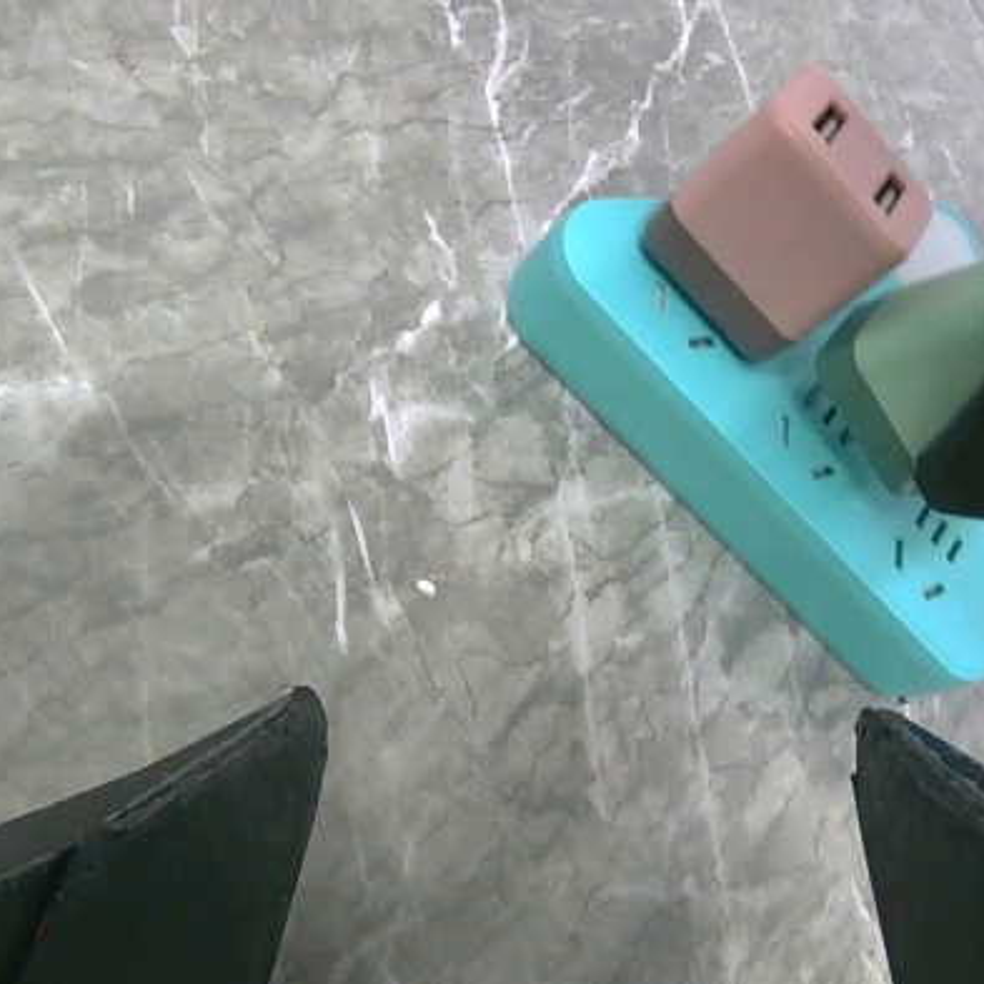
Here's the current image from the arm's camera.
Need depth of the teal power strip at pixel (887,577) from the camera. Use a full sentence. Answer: The distance between the lens and the teal power strip at pixel (887,577) is 234 mm.
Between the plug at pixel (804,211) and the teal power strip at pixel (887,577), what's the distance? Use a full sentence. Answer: The distance separating the plug at pixel (804,211) and the teal power strip at pixel (887,577) is roughly 87 mm.
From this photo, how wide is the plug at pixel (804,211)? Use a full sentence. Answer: The estimated width of the plug at pixel (804,211) is 49 mm.
